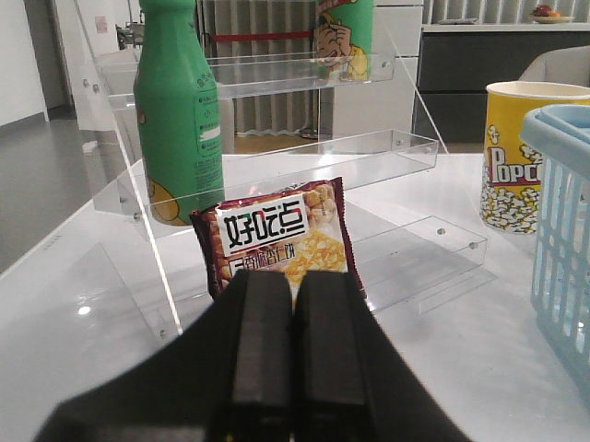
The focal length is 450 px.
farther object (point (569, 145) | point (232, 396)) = Point (569, 145).
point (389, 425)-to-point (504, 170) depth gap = 494 millimetres.
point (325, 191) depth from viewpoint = 401 millimetres.
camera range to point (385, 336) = 89 millimetres.
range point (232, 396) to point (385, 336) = 33 millimetres.
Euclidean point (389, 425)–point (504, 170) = 555 millimetres.
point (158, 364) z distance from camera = 74 millimetres.
